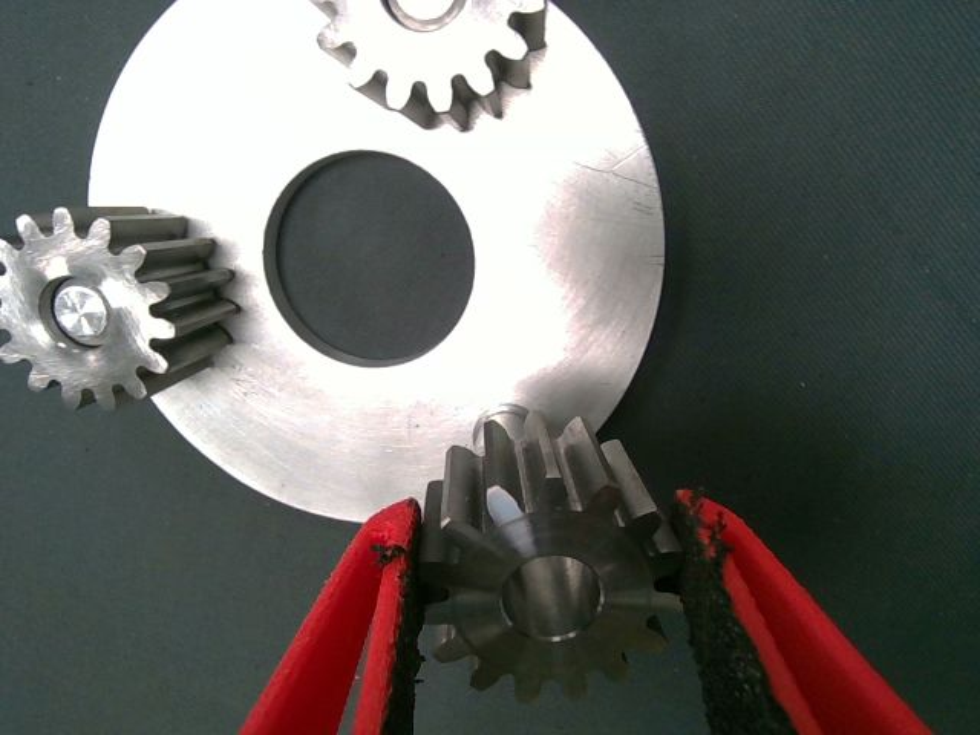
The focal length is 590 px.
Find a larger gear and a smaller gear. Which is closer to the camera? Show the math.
Larger gear: pixel (548, 544), depth: about 8.3 cm
Smaller gear: pixel (114, 310), depth: about 11.6 cm
Depths: 8.3 < 11.6
Closer: larger gear
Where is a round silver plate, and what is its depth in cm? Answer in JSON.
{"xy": [230, 103], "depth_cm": 13.0}
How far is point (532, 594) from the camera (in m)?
0.09
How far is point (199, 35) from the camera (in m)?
0.13
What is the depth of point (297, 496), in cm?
15.5
